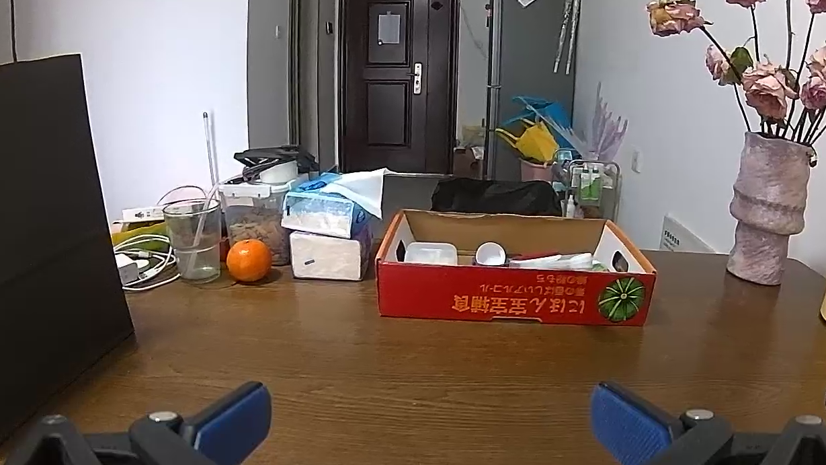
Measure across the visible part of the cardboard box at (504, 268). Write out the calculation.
Actual span ≈ 32.6 cm
Edges: (376, 262), (655, 275)
Apparent span = √((655 − 376)² + (275 − 262)²) = 279 px
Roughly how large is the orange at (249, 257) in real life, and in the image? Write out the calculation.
Actual span ≈ 5.9 cm
Edges: (249, 239), (249, 282)
Apparent span = 282 − 239 = 43 px
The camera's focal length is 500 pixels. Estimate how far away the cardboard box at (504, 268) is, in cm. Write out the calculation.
Distance = focal length × actual span ÷ apparent span = 500 × 32.6 ÷ 279 = 58.4 cm
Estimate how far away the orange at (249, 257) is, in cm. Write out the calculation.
Distance = focal length × actual span ÷ apparent span = 500 × 5.9 ÷ 43 = 68.6 cm
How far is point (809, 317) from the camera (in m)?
0.59
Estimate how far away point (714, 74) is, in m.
0.69
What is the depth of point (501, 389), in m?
0.46
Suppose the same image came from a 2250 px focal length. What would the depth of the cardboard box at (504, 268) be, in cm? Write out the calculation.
Distance = focal length × actual span ÷ apparent span = 2250 × 32.6 ÷ 279 = 262.9 cm
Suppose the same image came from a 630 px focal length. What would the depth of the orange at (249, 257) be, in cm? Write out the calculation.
Distance = focal length × actual span ÷ apparent span = 630 × 5.9 ÷ 43 = 86.4 cm
